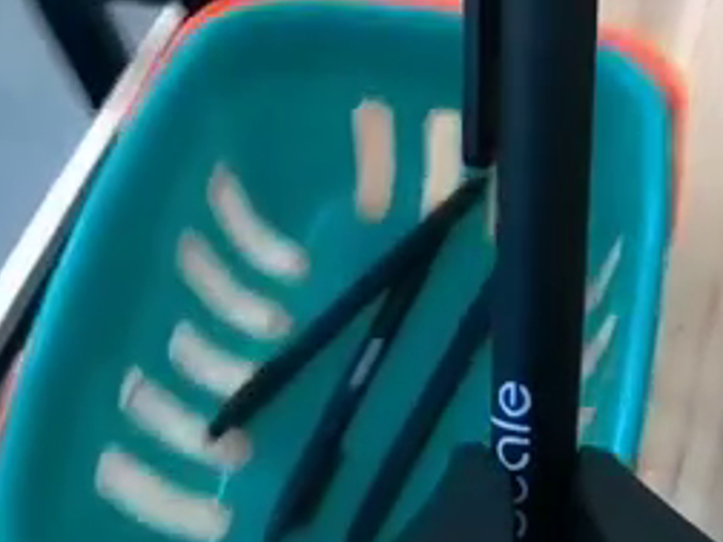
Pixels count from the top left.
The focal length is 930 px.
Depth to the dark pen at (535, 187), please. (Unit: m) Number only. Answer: 0.090
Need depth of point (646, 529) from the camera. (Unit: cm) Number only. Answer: 7.8
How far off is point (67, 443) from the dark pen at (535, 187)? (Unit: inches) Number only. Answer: 8.1
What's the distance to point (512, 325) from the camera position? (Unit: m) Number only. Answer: 0.093
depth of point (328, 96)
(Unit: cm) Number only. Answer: 34.1
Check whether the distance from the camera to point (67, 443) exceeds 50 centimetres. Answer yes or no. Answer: No.
